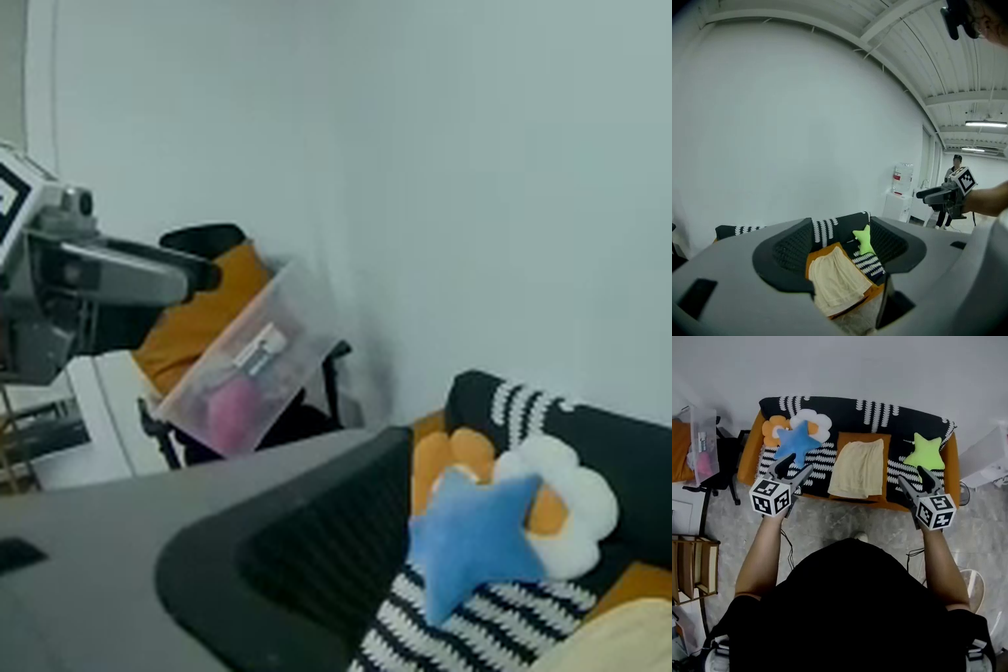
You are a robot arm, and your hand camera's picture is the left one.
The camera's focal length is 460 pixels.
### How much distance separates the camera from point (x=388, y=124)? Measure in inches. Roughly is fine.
Approximately 56 inches.

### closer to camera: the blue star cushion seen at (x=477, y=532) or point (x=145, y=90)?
It looks like the blue star cushion seen at (x=477, y=532) is nearer.

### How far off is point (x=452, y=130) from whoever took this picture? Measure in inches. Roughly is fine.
It's roughly 45 inches from the lens.

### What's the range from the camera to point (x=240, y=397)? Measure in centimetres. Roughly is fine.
The camera is 150 centimetres from point (x=240, y=397).

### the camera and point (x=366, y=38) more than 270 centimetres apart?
No

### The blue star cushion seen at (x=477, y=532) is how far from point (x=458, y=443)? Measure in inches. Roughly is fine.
14 inches

